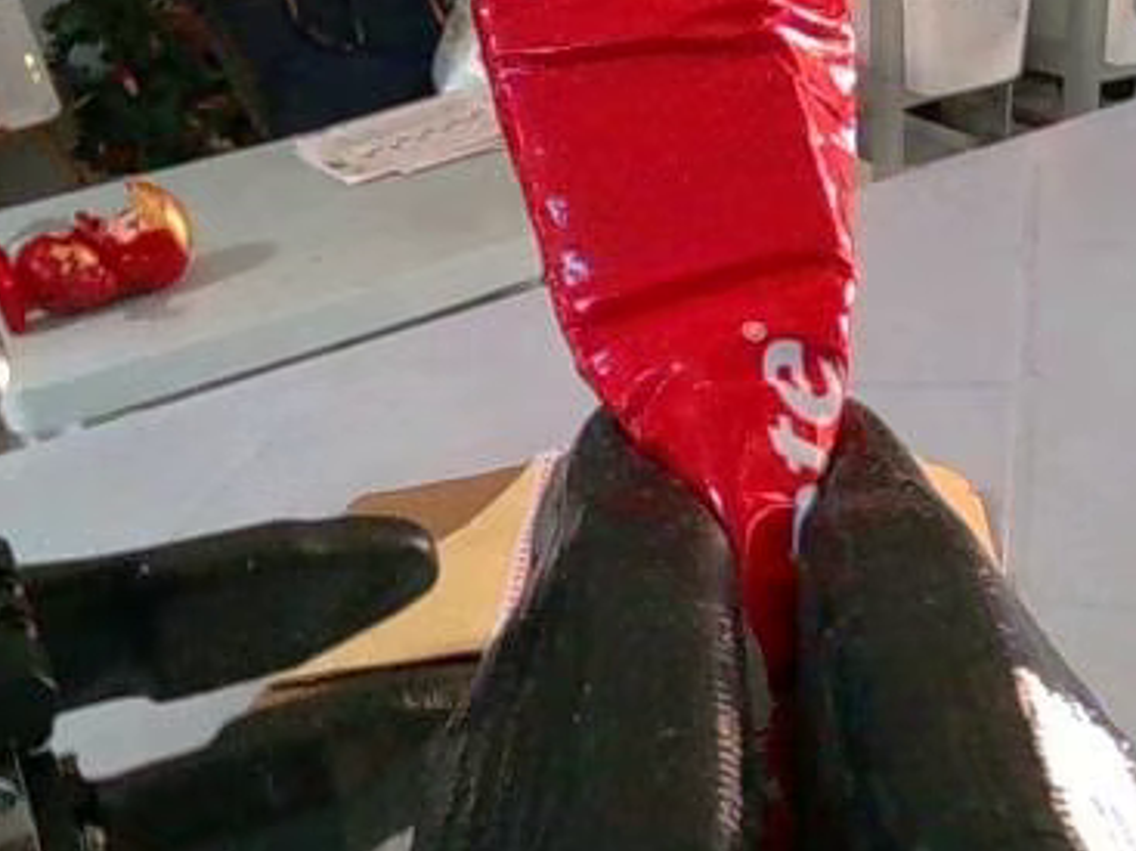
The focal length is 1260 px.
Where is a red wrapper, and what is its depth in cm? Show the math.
Position in the image: (688, 236)
Opposite edges: (568, 345), (856, 283)
Size in pixels = √((856 − 568)² + (345 − 283)²) = 295 px
True size ≈ 2.1 cm
Depth = focal length × true size ÷ size in pixels = 1260 × 2.1 ÷ 295 = 9.0 cm
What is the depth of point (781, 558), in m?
0.072
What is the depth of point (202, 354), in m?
1.053
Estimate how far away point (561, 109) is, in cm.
9.2
